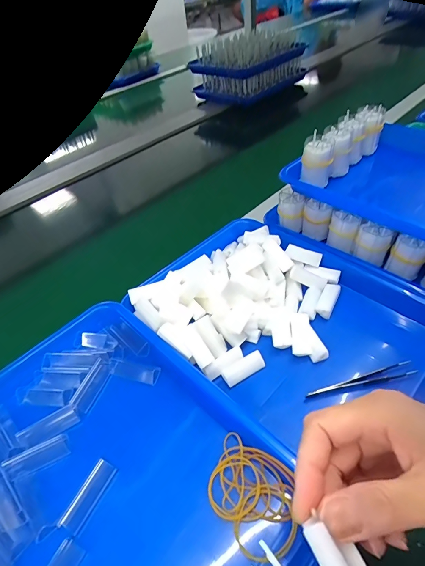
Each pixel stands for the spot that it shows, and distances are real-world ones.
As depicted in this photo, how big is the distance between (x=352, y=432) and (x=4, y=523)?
0.28 metres

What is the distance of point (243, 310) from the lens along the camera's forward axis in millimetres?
366

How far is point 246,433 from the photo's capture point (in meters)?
0.29

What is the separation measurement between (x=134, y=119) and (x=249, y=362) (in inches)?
49.50

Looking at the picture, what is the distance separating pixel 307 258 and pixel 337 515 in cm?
31.5

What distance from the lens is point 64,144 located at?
118.6 cm

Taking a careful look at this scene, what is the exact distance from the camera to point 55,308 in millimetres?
1220

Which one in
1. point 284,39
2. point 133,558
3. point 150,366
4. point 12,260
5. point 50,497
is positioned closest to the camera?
point 133,558

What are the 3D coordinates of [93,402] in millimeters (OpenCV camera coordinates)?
(-124, 124, 346)

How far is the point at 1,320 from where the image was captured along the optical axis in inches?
45.64

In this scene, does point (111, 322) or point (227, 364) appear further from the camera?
point (111, 322)

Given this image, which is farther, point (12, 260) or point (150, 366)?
point (12, 260)

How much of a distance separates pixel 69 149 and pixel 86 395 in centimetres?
111.3

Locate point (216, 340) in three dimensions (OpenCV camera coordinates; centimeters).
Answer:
(0.4, 6.3, 36.4)

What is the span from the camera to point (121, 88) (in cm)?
122.8

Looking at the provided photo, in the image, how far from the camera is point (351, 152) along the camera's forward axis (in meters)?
0.47

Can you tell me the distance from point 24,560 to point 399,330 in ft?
1.38

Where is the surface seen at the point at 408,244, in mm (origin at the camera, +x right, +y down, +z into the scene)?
(233, -46, 395)

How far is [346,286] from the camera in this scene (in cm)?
42.4

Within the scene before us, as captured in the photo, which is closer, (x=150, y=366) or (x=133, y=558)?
(x=133, y=558)

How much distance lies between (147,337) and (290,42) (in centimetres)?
98.5

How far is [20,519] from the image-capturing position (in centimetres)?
27.2

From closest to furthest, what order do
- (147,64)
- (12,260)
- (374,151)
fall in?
(374,151) → (147,64) → (12,260)
